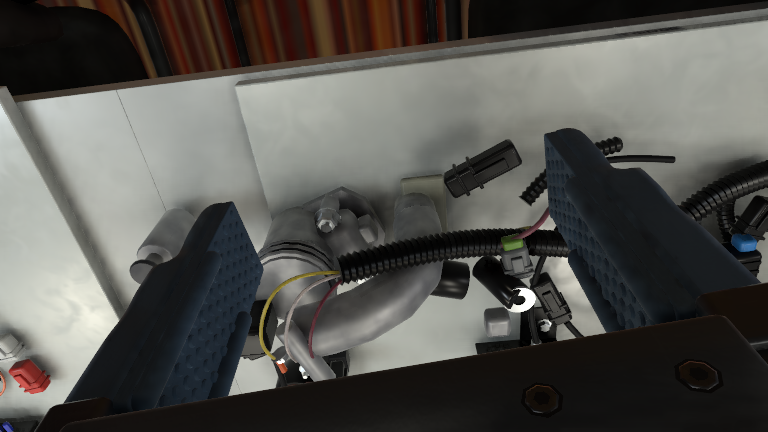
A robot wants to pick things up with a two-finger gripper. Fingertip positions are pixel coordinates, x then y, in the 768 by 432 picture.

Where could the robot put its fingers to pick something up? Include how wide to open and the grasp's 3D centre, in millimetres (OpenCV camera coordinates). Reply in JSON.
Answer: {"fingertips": [[466, 125], [491, 187]], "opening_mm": 61, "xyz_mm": [78, -47, 399]}

